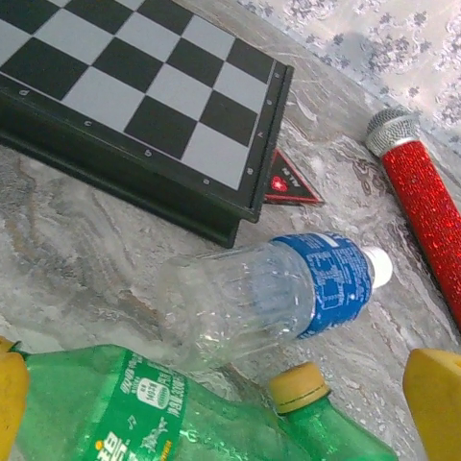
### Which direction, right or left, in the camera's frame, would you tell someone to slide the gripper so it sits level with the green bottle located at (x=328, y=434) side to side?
right

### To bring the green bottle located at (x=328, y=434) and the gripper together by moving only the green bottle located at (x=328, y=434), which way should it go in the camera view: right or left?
left

